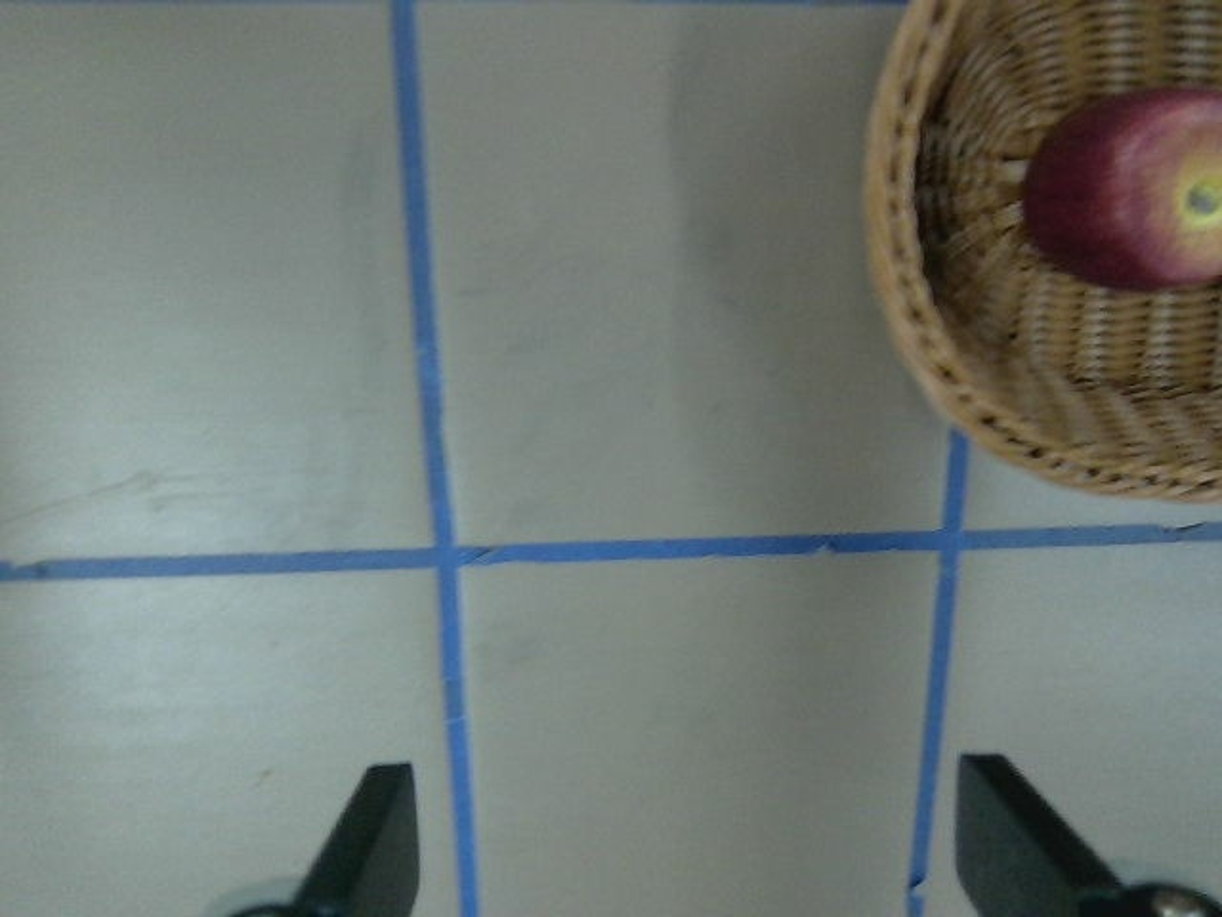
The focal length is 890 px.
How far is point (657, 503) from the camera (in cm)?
40.3
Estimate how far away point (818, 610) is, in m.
0.423
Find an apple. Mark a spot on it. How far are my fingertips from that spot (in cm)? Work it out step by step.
Where the fingertips would meet: at (680, 778), depth ~ 16.0 cm
Apple: at (1121, 186), depth ~ 31.4 cm
Forward = object depth - fingertip depth = 31.4 - 16.0 = 15.4 cm
Right of the fingertips ~ 16.8 cm
Down from the fingertips ~ -15.4 cm
Straight-line distance = sqrt(forward**2 + right**2 + down**2) = sqrt(15.4**2 + 16.8**2 + (-15.4)**2) = 27.5 cm
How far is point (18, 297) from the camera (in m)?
0.359
